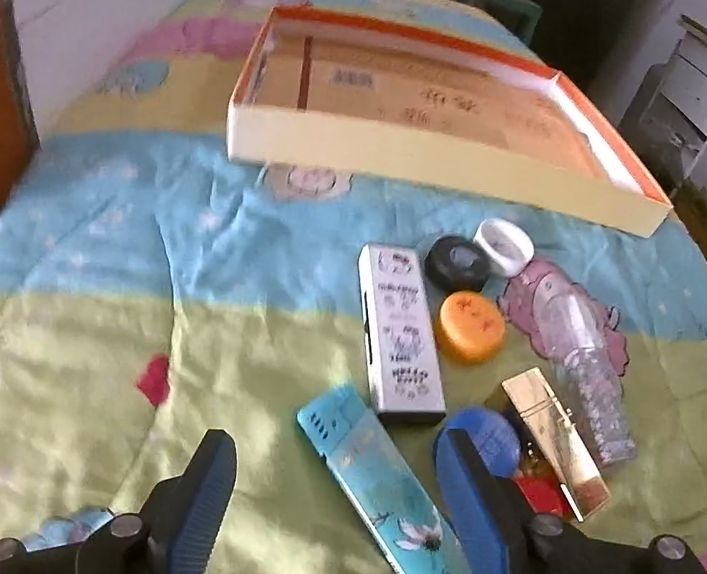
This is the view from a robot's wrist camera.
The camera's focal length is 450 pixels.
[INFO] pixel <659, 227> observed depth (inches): 11.7
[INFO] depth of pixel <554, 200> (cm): 25.5
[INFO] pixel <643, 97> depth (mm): 1406
